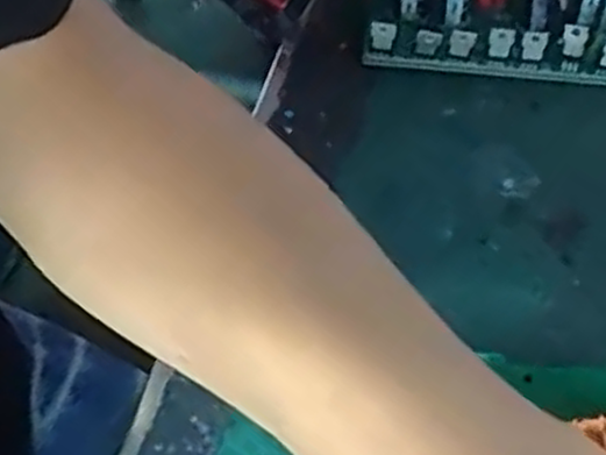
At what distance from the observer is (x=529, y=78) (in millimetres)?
347

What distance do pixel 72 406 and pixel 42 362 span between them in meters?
0.03

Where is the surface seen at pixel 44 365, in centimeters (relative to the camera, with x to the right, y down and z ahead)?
(-12.6, 6.8, 45.1)

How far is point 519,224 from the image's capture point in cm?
31.1

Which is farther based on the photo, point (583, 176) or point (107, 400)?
point (107, 400)

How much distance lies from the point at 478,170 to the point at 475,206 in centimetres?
1.6

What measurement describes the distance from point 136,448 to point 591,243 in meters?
0.17

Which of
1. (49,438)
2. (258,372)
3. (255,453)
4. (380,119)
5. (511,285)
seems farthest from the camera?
(49,438)

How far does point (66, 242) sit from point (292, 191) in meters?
0.07

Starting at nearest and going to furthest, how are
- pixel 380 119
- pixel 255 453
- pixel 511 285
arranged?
1. pixel 255 453
2. pixel 511 285
3. pixel 380 119

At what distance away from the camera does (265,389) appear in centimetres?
19.7

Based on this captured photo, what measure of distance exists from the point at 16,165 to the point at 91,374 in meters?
0.22

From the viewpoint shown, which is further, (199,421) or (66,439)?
(66,439)

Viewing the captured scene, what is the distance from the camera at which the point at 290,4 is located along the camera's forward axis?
37.1 cm

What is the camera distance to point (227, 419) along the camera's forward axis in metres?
0.27

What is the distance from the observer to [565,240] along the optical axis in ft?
1.00

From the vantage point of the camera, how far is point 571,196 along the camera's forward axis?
1.034ft

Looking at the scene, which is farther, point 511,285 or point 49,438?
point 49,438

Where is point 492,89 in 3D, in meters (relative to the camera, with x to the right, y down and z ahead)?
(0.078, -0.057, 0.346)

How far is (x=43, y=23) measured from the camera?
0.846 ft

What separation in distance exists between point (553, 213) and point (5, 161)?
0.19 meters

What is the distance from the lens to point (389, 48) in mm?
352

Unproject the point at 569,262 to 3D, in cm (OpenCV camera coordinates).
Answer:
(9.7, 1.3, 30.4)
